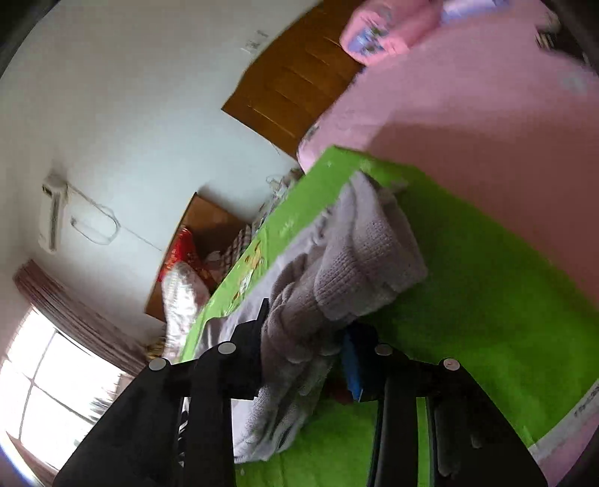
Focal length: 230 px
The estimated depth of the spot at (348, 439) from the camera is 11.9 centimeters.
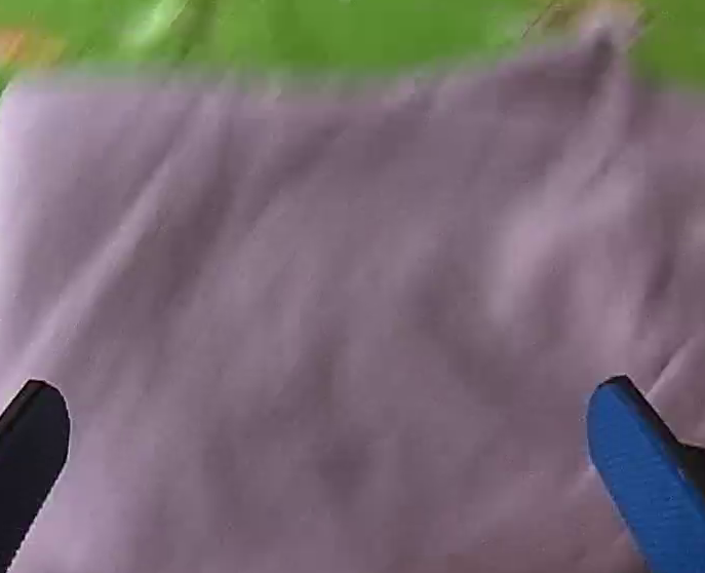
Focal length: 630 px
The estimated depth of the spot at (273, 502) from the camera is 16.8 centimeters.
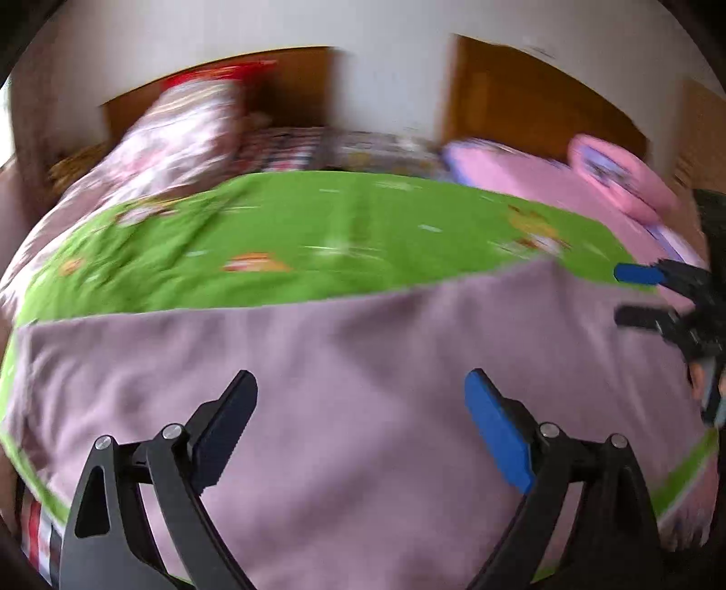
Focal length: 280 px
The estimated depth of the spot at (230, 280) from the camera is 25.6 centimeters.
